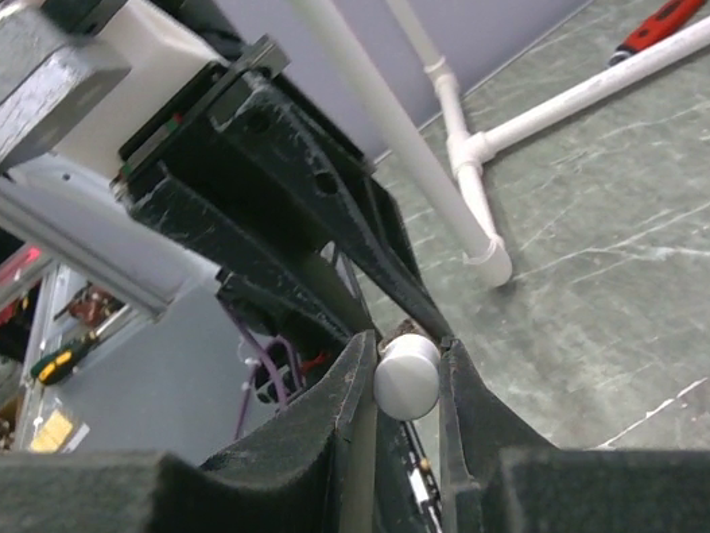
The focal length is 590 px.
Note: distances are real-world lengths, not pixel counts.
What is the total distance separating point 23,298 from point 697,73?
4.401 feet

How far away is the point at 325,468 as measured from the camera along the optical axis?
0.072 metres

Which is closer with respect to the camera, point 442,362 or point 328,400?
point 328,400

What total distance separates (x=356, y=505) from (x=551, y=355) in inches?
16.50

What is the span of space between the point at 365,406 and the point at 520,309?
1.440 ft

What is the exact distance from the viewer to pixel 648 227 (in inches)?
19.17

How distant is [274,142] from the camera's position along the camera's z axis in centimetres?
20.6

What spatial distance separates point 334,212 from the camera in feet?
0.723

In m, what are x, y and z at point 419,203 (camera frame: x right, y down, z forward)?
(0.079, -0.076, 0.702)

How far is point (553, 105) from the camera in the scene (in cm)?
62.0

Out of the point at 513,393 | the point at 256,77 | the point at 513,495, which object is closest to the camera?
the point at 513,495

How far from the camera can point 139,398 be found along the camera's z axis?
31.70 inches

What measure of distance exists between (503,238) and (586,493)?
0.575 m

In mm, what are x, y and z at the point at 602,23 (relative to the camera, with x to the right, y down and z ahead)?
(310, -304, 698)

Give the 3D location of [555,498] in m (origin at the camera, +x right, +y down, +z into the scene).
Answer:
(0.011, 0.013, 0.031)

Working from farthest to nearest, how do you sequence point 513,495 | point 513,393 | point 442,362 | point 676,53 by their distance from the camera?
point 676,53, point 513,393, point 442,362, point 513,495

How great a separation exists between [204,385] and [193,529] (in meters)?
0.727

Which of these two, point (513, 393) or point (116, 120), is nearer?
point (116, 120)

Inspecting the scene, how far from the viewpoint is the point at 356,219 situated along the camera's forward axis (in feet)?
0.728

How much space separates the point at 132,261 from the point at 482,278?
547 mm

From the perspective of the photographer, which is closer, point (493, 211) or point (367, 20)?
point (493, 211)

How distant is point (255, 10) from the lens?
0.710 m

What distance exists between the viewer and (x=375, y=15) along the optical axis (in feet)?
2.449
